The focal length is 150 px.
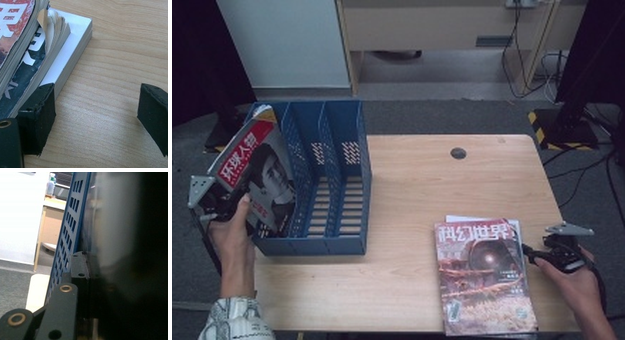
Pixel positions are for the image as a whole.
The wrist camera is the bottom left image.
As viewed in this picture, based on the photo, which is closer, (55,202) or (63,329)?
(63,329)

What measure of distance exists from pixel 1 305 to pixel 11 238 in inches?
24.81

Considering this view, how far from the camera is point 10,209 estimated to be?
126.3 centimetres

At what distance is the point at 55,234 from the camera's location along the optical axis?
1463 mm

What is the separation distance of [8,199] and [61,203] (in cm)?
44.6

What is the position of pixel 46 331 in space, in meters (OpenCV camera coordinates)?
(-0.012, 0.025, 0.049)

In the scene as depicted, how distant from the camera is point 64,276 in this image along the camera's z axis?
0.093 meters

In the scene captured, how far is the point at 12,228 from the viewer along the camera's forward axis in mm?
1334

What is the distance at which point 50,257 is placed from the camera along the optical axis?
1937 millimetres

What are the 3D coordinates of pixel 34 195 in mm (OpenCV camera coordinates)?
(-427, -516, 1258)

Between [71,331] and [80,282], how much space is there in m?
0.038

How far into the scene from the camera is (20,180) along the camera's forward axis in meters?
1.188

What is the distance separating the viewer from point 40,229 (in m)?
1.400

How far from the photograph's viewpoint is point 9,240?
1375mm

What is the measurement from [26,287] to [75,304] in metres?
1.364

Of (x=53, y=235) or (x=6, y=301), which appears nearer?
(x=6, y=301)

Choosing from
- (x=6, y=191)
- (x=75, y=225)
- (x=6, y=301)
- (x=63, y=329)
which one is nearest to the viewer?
(x=63, y=329)

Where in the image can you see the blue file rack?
[68, 242]
